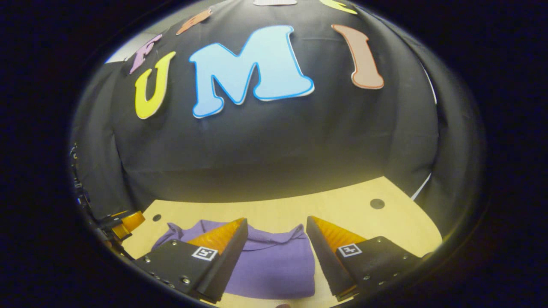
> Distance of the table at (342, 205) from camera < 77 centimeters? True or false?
true
